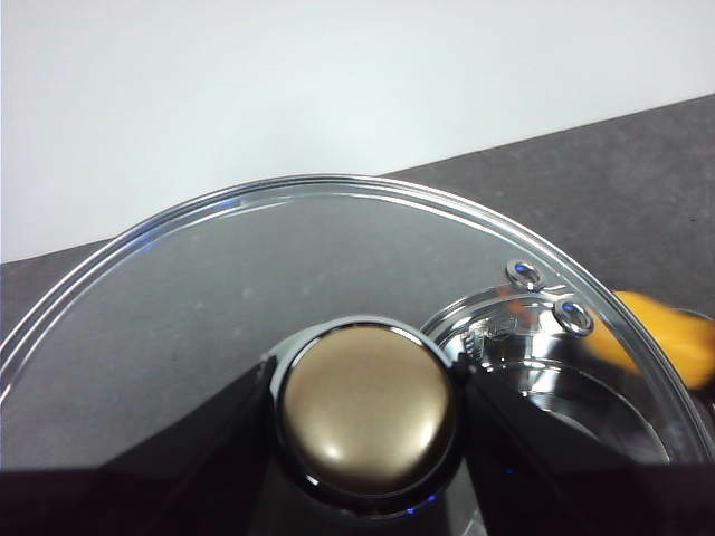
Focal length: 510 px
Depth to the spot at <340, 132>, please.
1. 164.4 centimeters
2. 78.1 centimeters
2
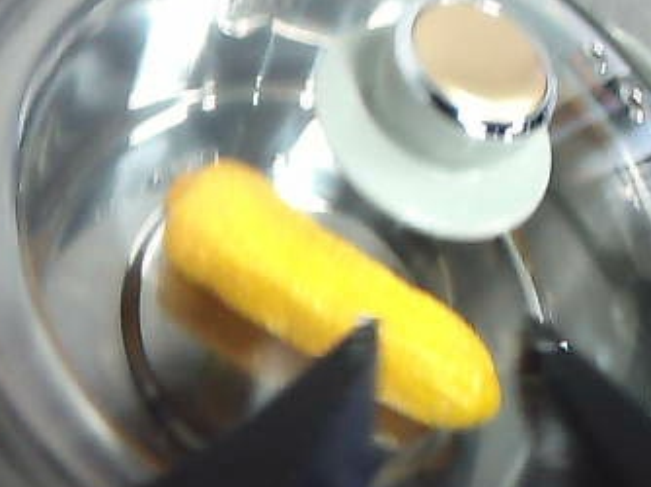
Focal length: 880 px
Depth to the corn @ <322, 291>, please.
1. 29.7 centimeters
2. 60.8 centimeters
1
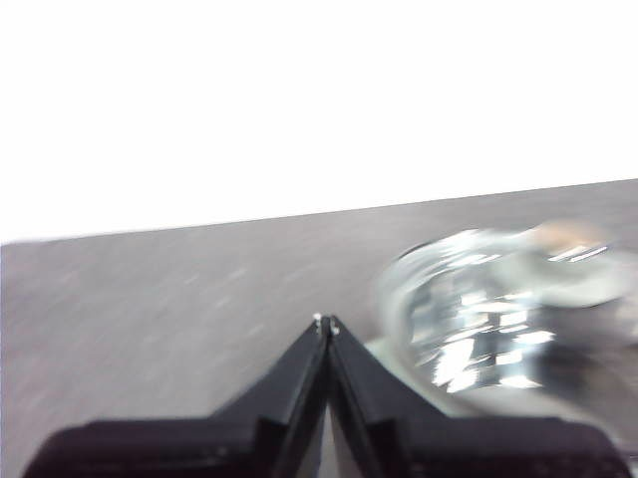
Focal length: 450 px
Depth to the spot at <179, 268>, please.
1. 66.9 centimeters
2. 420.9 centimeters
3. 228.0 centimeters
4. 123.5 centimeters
1
